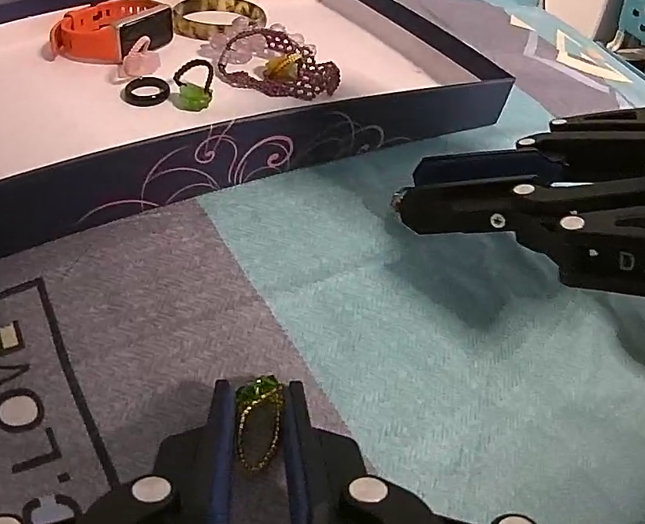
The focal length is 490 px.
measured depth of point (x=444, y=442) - 132 mm
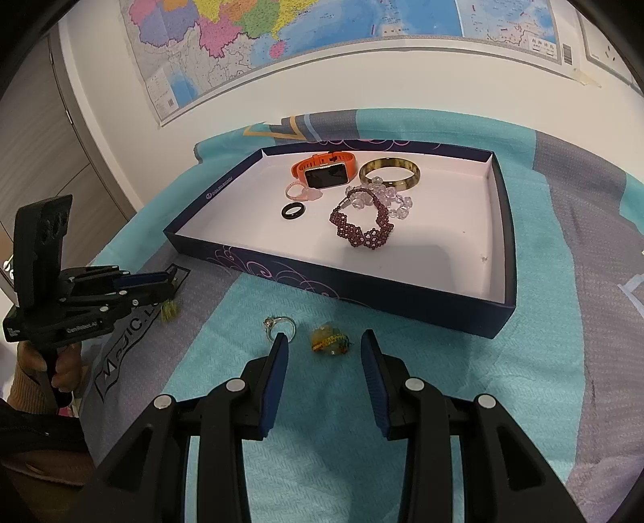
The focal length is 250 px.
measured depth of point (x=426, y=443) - 50 mm
